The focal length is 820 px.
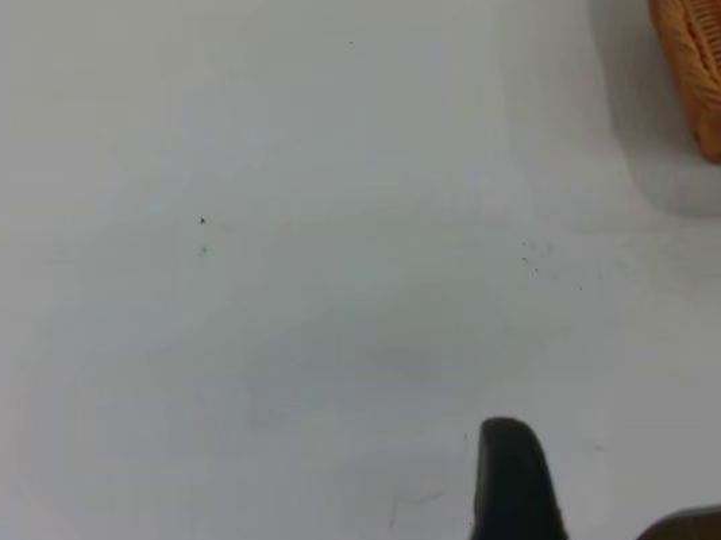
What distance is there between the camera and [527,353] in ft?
1.45

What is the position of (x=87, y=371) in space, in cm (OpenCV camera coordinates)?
(-14.8, 5.5, 45.0)

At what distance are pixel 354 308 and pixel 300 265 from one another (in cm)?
4.2

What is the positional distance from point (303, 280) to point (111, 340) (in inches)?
4.36

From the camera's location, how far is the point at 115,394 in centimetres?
44.3

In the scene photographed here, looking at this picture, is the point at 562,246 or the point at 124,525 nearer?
the point at 124,525

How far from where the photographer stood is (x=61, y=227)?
49.4 cm

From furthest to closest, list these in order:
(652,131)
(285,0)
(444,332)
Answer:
(285,0), (652,131), (444,332)

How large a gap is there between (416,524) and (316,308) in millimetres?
129

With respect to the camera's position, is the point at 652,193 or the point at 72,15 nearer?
the point at 652,193

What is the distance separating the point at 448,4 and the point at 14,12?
0.30m

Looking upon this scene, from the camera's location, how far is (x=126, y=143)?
52.2 cm

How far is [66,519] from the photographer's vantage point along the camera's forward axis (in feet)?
1.36

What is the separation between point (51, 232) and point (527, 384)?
288mm

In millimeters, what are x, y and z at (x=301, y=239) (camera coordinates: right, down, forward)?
(-34, -18, 483)

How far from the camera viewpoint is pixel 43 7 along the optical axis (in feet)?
1.91

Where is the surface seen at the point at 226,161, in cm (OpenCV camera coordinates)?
(-8.3, -6.7, 51.2)

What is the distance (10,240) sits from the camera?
49.2 centimetres

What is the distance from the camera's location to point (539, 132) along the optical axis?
512 millimetres

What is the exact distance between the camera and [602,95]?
52.4 cm

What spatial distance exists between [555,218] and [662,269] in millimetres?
65

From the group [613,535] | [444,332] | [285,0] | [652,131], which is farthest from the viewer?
[285,0]

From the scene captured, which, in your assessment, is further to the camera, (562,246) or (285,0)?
(285,0)
